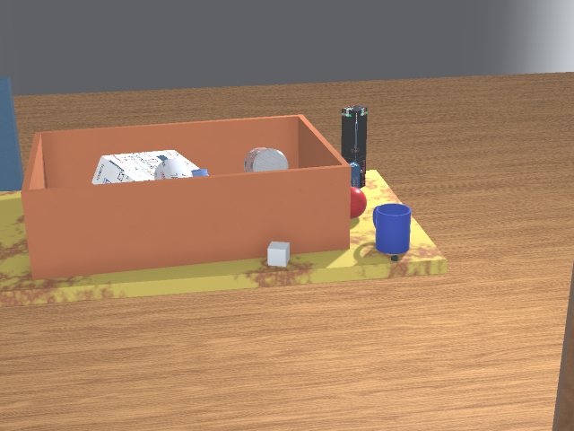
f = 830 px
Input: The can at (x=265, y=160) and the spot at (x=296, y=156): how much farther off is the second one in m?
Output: 0.27
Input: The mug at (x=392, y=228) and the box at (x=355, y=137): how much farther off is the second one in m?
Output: 0.30
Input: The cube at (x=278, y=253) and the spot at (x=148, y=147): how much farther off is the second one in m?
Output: 0.32
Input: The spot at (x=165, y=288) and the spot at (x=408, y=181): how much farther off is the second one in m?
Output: 2.72
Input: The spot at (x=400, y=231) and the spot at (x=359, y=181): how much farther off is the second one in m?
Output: 0.31
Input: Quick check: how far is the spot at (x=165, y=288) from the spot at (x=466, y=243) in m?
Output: 2.21
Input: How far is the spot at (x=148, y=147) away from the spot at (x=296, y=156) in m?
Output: 0.34
